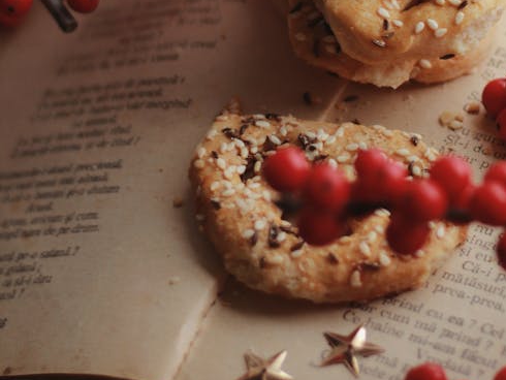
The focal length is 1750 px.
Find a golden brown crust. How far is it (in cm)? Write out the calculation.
Pixel: (279, 240)
Endpoints: (190, 165), (435, 267)
Apparent size = sqrt((435 - 190)^2 + (267 - 165)^2) = 265 px
Real size: about 6.9 cm
Distance = focal length * real size / apparent size = 1750 * 6.9 / 265 = 45.6 cm
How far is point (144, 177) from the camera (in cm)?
48.4
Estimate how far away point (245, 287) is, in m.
0.46
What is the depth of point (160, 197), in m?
0.48
